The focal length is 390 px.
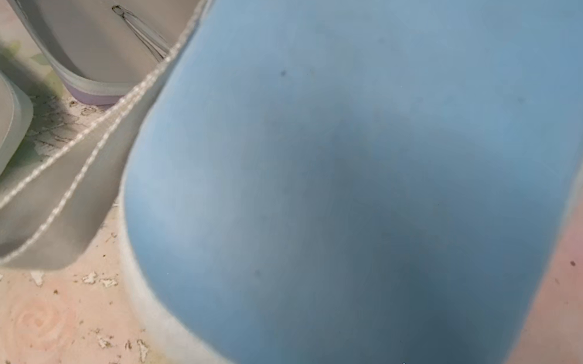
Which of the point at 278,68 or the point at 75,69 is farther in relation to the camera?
the point at 75,69

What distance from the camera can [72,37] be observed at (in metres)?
0.294

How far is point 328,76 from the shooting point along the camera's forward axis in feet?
0.228

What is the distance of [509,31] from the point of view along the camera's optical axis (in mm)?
73

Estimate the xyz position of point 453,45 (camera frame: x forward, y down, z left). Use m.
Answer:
(0.072, -0.022, -0.027)

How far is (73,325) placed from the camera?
0.678 ft

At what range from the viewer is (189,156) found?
0.064 metres

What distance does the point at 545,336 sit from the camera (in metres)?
0.274

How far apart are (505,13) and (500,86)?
13 millimetres

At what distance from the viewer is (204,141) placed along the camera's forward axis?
0.065 m

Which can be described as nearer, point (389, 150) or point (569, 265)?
point (389, 150)

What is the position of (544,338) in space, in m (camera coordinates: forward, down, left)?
(0.273, 0.086, -0.148)

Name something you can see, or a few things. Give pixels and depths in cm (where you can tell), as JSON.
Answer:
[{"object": "light blue sleeve", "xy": [391, 91], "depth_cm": 7.0}, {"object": "grey strip", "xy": [73, 181]}]

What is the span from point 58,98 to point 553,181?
0.992 ft

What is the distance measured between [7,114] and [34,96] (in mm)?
66

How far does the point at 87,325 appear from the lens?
20.8 centimetres

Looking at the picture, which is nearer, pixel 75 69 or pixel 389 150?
pixel 389 150

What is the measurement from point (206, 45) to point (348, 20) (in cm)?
2.6
